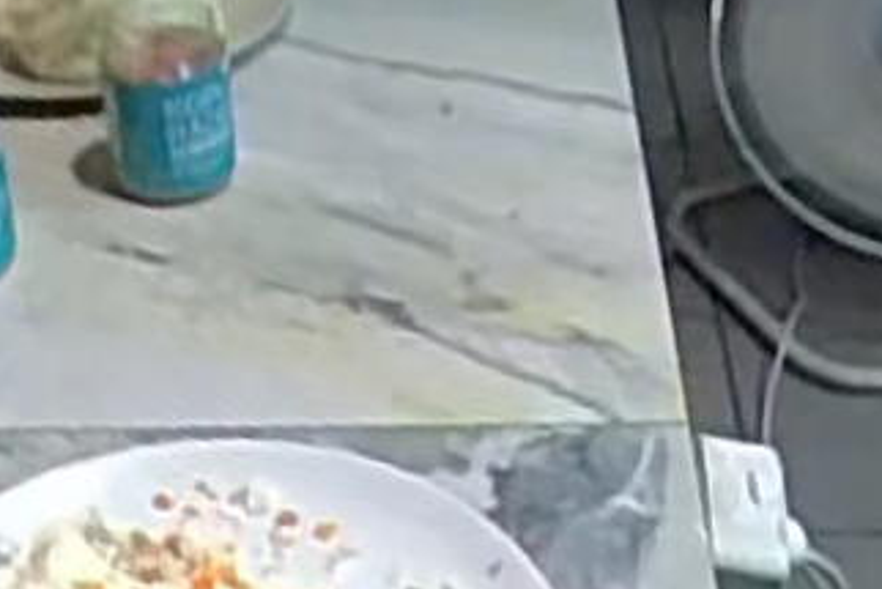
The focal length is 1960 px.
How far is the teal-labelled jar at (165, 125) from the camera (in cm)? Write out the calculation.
Edge pixels: (172, 24), (172, 205)
True span ≈ 9.4 cm
Span in the image = 205 - 24 = 181 px
Distance = focal length × true span / span in the image = 1960 × 9.4 / 181 = 101.8 cm
